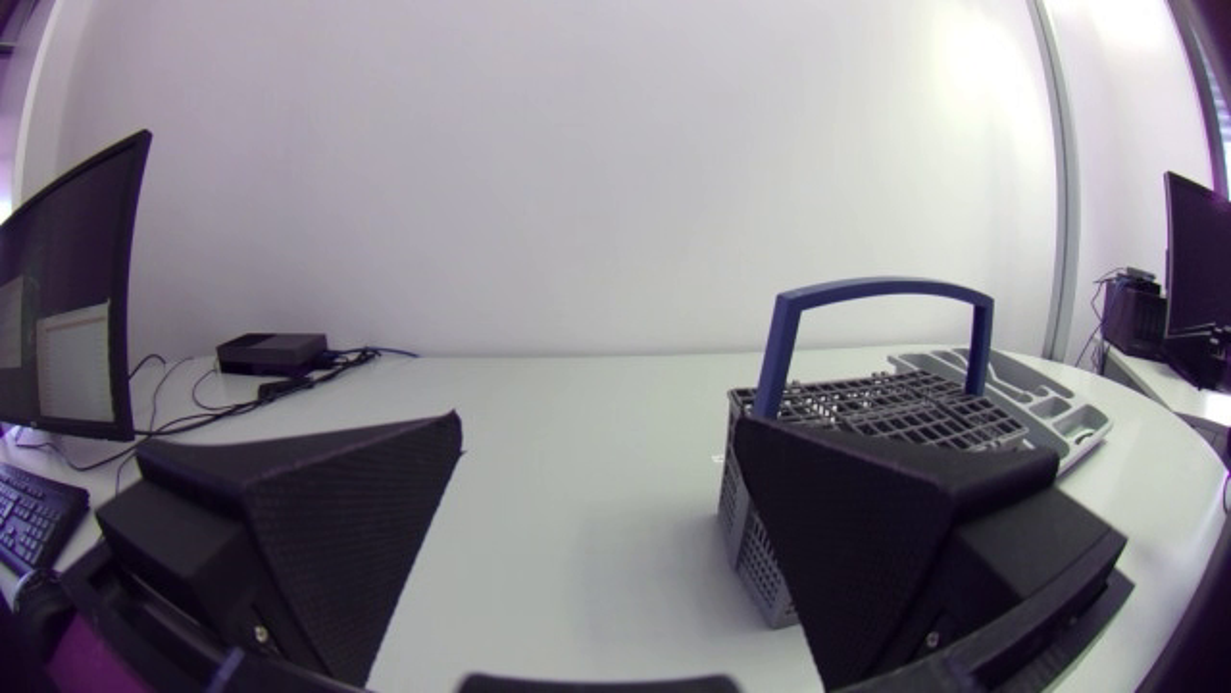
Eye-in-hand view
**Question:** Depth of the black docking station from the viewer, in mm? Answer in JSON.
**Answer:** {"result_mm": 644}

